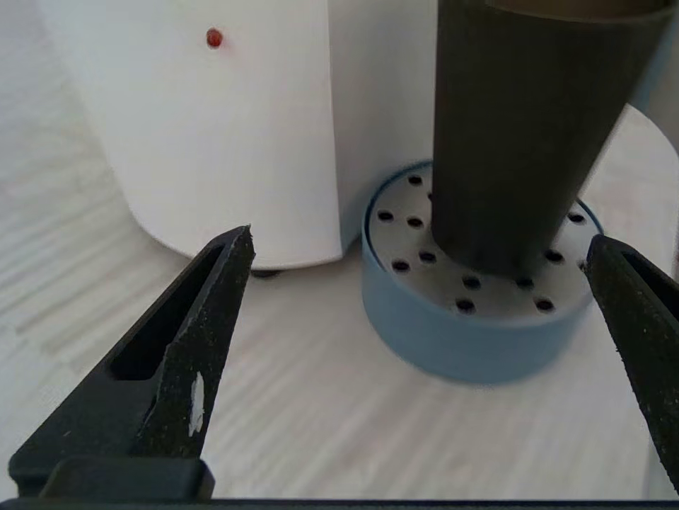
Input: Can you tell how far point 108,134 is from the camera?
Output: Roughly 22.8 cm.
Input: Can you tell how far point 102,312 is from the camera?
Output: Roughly 25.7 cm.
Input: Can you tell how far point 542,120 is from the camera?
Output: Roughly 14.4 cm.
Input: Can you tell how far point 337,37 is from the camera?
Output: Roughly 17.8 cm.
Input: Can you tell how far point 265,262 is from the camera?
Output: Roughly 24.9 cm.
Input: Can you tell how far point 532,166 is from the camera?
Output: Roughly 15.9 cm.
